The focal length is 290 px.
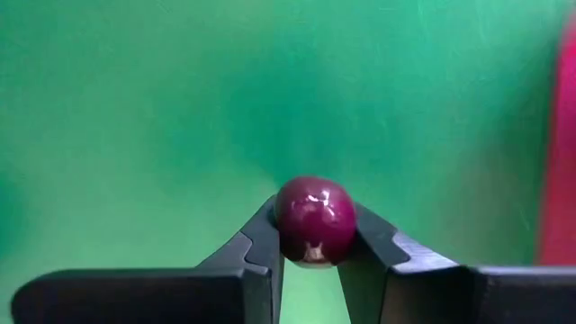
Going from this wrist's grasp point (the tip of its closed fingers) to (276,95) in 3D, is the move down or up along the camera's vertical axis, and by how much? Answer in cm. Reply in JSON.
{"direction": "up", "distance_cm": 4.4}

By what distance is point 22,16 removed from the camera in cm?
10.2

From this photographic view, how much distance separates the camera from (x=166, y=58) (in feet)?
0.35

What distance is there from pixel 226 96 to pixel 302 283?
0.308ft

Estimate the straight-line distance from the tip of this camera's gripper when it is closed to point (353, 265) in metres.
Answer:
0.03

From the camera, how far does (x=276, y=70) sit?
11.1 centimetres

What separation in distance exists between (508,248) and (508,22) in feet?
0.34

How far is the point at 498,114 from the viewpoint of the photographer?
0.394ft

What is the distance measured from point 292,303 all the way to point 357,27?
0.420 ft

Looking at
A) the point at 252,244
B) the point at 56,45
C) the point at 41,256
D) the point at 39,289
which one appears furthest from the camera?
the point at 41,256

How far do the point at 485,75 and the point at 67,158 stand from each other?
0.17 m

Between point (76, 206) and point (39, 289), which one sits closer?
point (39, 289)

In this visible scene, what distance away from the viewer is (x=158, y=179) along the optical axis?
122 mm

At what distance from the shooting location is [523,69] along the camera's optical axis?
4.53 inches

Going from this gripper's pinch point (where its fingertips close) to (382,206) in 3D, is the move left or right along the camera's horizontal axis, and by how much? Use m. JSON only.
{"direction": "right", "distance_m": 0.032}

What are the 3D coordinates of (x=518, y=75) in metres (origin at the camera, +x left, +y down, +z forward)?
(-0.092, -0.035, 0.116)

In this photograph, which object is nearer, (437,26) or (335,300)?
(437,26)

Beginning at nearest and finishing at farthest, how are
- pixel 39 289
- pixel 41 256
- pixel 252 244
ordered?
1. pixel 39 289
2. pixel 252 244
3. pixel 41 256

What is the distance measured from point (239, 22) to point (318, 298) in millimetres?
128

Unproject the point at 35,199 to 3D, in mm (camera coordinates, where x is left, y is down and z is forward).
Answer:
(106, 16, 122)

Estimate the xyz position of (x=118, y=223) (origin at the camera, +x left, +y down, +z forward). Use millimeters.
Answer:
(74, 27, 127)

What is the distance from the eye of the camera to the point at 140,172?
0.395ft

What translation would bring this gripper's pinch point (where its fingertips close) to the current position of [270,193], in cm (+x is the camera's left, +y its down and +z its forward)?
(1.8, -0.5, 1.7)

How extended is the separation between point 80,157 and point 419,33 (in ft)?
0.46

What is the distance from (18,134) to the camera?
11.4 cm

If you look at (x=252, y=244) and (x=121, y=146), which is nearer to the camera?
(x=252, y=244)

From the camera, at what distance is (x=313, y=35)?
10.8 cm
